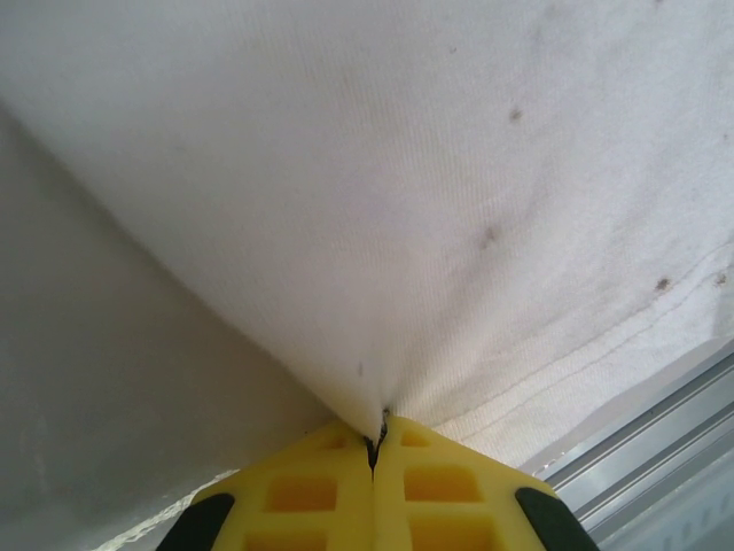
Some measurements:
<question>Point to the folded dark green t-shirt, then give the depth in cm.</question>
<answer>This photo doesn't show any folded dark green t-shirt.</answer>
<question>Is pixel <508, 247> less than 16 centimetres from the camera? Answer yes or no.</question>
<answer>Yes</answer>
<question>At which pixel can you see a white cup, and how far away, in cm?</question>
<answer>This photo doesn't show any white cup.</answer>
